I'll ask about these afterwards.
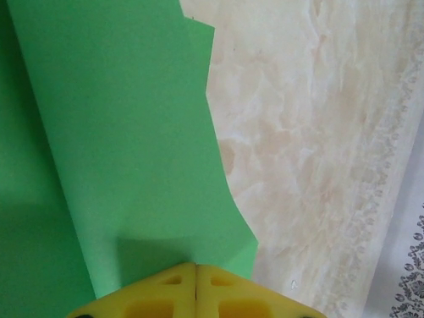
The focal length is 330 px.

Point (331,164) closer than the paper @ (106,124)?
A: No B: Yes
A: No

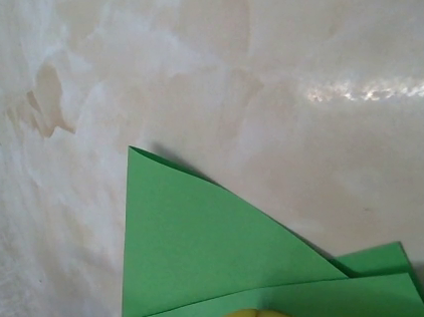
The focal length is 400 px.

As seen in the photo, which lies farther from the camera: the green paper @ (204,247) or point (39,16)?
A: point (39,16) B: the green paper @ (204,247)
A: point (39,16)

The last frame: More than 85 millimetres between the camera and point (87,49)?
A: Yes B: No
A: Yes

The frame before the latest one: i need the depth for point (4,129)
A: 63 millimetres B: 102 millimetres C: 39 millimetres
A: 63 millimetres

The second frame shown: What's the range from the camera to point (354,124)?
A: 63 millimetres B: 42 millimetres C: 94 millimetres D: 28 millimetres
A: 63 millimetres

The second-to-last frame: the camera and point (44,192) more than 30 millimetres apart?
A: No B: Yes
B: Yes

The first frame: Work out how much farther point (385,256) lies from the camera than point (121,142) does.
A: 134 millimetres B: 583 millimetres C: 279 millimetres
B: 583 millimetres

